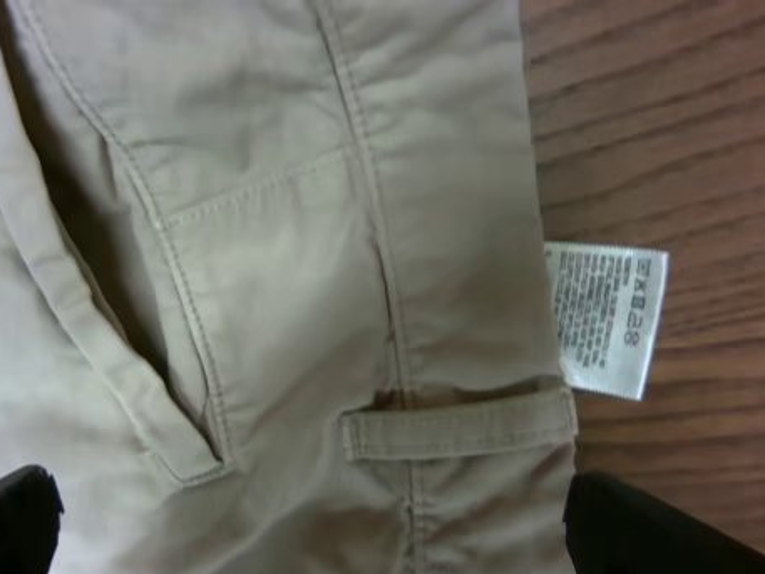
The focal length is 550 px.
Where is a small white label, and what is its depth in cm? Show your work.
Location: (608, 278)
Edges: (592, 389), (607, 246)
Span in pixels = sqrt((607 - 592)^2 + (389 - 246)^2) = 144 px
Real span ≈ 4.2 cm
Distance from the camera = focal length * real span / span in pixels = 550 * 4.2 / 144 = 16.0 cm
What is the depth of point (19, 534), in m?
0.08
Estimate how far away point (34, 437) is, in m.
0.19
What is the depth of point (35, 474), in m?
0.09
